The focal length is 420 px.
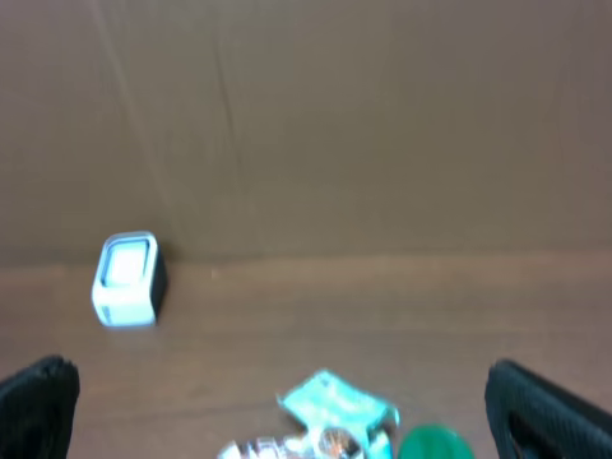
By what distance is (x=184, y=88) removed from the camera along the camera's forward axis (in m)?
0.554

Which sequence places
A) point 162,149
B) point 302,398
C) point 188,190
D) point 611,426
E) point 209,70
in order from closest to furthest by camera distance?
point 611,426 → point 302,398 → point 209,70 → point 162,149 → point 188,190

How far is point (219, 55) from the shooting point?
524 millimetres

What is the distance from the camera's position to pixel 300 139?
0.589 metres

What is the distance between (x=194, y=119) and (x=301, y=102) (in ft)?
0.510

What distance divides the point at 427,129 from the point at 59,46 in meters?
0.505

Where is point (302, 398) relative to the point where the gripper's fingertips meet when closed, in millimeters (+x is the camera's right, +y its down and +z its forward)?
(0, 157, 375)

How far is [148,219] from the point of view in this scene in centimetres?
70.4

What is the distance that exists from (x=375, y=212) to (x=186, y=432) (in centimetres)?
40.5

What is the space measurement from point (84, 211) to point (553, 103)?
28.85 inches

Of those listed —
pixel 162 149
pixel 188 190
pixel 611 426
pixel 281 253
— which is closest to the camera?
pixel 611 426

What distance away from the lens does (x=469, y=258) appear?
66.9 centimetres

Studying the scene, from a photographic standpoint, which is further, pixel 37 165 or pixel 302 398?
pixel 37 165

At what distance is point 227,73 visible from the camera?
53.7 centimetres

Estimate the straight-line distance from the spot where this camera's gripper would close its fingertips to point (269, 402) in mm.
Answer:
452

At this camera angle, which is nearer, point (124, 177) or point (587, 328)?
point (587, 328)

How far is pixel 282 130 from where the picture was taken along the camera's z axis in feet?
1.910

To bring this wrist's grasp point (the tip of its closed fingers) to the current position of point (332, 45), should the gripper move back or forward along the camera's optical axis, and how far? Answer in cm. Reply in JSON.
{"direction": "forward", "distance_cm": 41.2}

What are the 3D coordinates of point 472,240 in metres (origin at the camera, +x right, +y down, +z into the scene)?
(0.266, 0.017, 0.673)

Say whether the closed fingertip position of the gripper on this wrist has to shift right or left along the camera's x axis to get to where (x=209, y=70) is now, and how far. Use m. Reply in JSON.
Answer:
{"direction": "left", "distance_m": 0.123}

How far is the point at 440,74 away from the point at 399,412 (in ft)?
1.347

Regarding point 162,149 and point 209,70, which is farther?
point 162,149

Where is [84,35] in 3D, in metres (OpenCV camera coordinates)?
(-0.287, -0.252, 0.519)

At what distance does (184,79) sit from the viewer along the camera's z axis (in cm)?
54.6

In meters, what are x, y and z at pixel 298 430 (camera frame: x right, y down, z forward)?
(-0.009, 0.232, 0.477)

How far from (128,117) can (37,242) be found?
365 millimetres

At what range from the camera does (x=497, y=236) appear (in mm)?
665
